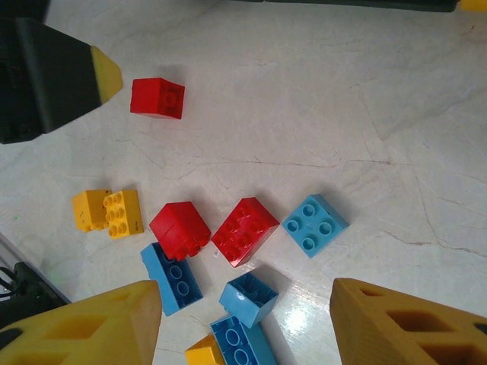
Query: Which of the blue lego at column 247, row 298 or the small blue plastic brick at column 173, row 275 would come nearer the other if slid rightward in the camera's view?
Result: the small blue plastic brick
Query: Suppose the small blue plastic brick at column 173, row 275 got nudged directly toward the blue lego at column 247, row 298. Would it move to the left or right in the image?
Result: right
